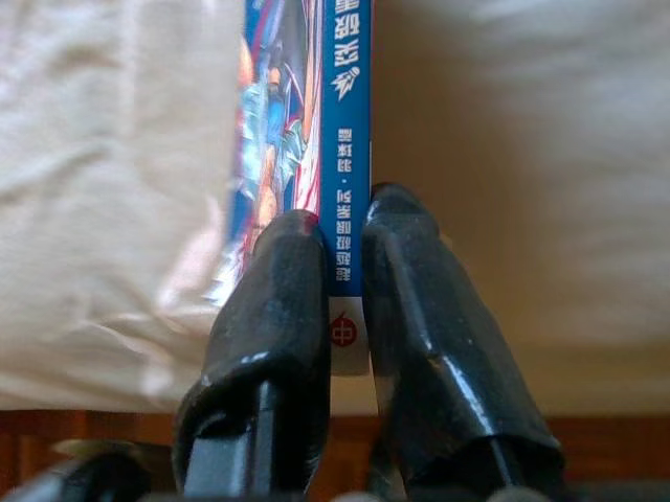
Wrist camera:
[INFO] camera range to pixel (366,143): 8 cm
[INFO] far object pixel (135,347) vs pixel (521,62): Pixel (135,347)
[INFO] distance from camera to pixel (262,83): 18 cm
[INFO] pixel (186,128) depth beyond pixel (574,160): 7 cm
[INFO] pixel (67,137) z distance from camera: 26 cm
